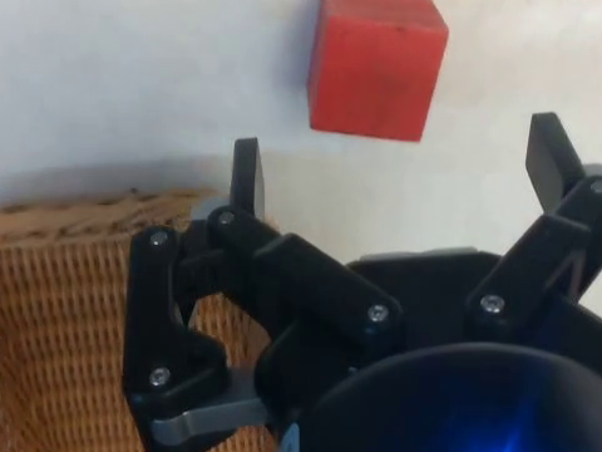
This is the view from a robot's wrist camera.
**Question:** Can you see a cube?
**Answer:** yes

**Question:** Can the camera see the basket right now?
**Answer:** yes

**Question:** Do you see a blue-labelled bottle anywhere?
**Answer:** no

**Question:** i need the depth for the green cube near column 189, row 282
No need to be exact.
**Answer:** not in the image

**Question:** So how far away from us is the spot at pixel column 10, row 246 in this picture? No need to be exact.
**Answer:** 0.34 m

